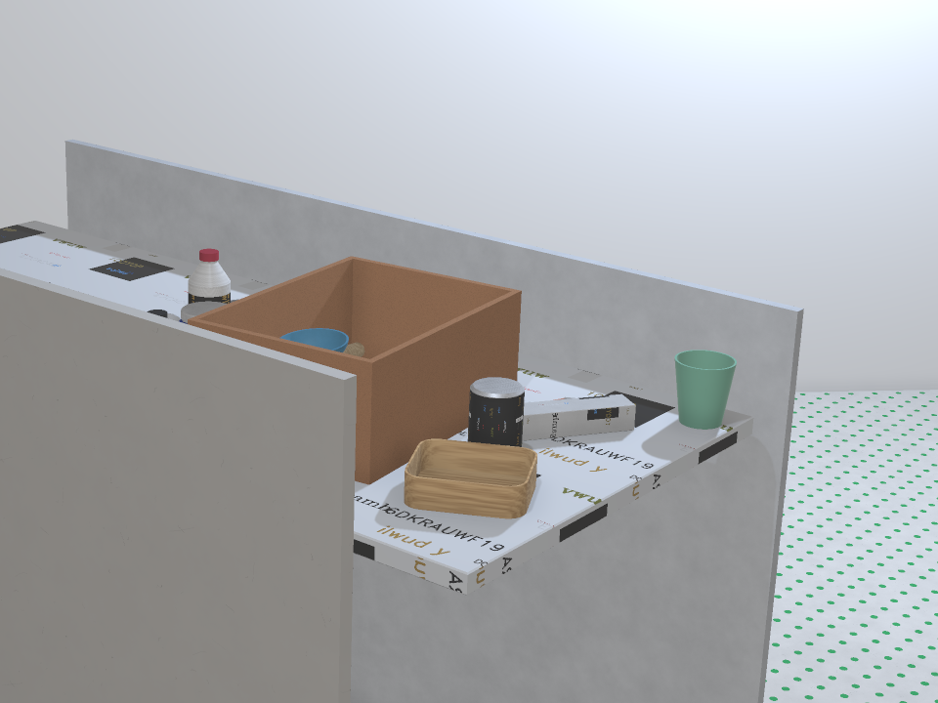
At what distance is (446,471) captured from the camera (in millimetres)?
2422

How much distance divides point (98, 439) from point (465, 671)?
133.6cm

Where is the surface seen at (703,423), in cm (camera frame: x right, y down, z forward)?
(33.8, 10.4, 261.1)

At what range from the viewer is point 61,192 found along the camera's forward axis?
15.561 ft

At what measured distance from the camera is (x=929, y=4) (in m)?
4.945

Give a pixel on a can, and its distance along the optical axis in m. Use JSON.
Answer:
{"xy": [496, 411], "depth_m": 2.407}

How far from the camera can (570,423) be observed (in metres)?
2.561

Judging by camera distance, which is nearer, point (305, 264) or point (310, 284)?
point (310, 284)

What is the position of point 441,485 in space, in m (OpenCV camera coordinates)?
(-0.035, 0.170, 2.290)

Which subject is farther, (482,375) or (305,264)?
(305,264)

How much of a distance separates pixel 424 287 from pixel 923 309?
2.876 meters

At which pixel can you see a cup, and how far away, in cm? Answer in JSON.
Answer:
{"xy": [703, 387], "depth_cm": 258.5}

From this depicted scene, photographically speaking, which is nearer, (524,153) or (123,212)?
(123,212)

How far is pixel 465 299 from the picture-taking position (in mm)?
2691

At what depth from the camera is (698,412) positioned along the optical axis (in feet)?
8.545

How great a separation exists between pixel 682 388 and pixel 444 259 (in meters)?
0.626

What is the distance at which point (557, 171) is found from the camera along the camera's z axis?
4.935 metres

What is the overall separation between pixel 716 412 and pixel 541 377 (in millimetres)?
316

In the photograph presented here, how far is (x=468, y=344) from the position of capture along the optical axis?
8.327ft
